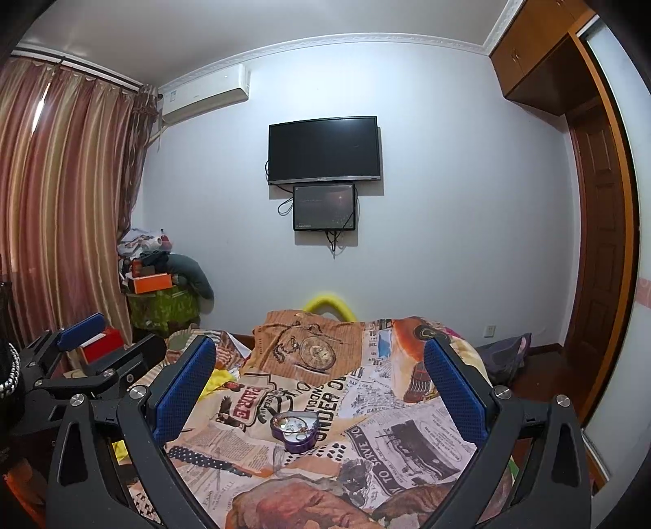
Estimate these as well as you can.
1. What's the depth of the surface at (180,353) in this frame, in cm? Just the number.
104.3
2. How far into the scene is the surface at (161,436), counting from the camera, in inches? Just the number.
2.5
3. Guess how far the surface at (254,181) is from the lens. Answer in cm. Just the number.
166.4
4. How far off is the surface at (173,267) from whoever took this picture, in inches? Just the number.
61.4
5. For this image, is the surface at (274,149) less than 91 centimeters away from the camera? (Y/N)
N.
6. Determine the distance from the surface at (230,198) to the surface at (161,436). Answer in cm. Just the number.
184.8
